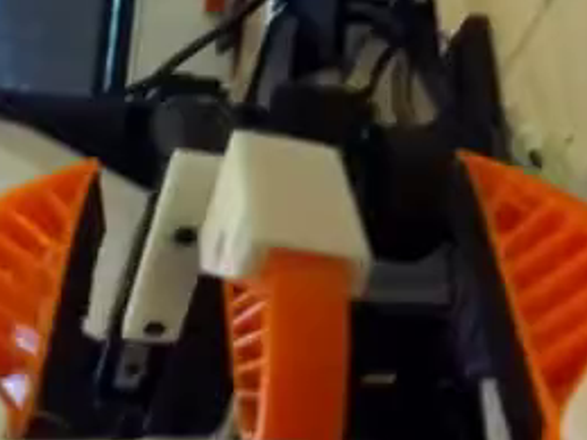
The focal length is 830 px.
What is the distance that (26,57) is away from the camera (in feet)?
8.971

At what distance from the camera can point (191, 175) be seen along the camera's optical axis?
9.04 inches

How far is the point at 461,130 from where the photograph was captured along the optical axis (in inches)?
18.96

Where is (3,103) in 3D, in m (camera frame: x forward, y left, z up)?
(0.330, 0.118, 0.048)

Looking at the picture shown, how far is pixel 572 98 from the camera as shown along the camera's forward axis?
392 mm

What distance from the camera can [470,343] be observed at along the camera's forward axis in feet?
1.549

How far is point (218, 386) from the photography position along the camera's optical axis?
11.94 inches

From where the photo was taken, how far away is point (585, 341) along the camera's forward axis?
163 mm

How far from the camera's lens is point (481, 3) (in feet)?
1.650

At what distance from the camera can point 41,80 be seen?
2.726 m

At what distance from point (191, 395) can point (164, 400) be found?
0.012 metres

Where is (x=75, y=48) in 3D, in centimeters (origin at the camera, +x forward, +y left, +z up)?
(276.1, 74.4, 58.4)

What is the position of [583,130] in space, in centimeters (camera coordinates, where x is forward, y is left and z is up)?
(38.2, -13.2, 4.1)
